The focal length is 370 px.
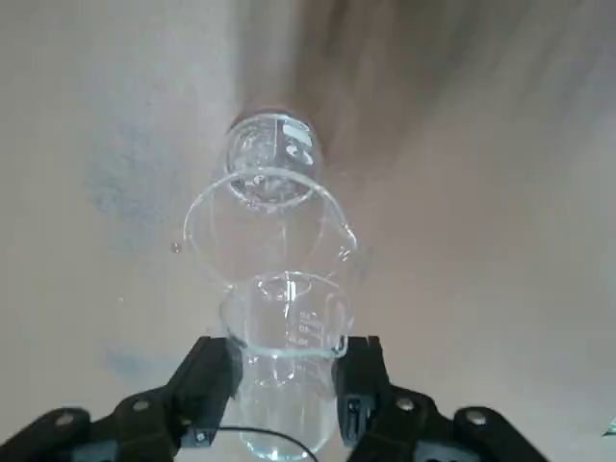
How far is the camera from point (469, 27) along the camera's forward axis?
0.216 meters

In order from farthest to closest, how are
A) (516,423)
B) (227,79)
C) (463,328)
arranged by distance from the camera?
(516,423) → (463,328) → (227,79)

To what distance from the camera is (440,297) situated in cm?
34.4

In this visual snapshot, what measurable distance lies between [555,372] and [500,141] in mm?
316

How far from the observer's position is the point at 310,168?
0.828 ft

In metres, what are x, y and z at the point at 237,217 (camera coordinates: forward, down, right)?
(0.280, -0.013, -0.055)

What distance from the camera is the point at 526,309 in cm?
36.0

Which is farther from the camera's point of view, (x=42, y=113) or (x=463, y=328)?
(x=463, y=328)

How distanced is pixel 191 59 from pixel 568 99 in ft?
0.797

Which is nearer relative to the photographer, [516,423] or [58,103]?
[58,103]

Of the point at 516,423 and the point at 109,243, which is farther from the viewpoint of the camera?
the point at 516,423

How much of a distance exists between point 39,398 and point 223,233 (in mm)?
308

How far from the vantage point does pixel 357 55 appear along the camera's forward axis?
0.222 meters

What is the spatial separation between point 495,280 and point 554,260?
0.173 feet

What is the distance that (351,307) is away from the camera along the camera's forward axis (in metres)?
0.344

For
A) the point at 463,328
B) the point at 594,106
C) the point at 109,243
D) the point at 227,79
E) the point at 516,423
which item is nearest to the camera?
the point at 227,79

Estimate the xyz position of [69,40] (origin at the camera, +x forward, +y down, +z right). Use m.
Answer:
(0.210, -0.110, -0.137)

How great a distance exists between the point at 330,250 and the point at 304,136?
9.6 centimetres

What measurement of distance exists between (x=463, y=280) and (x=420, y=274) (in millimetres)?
42

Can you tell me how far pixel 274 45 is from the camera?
0.217 m

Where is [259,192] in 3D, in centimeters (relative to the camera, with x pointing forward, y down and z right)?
(26.5, -3.0, -3.7)

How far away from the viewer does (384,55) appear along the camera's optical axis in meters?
0.223

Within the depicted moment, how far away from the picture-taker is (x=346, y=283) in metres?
0.327
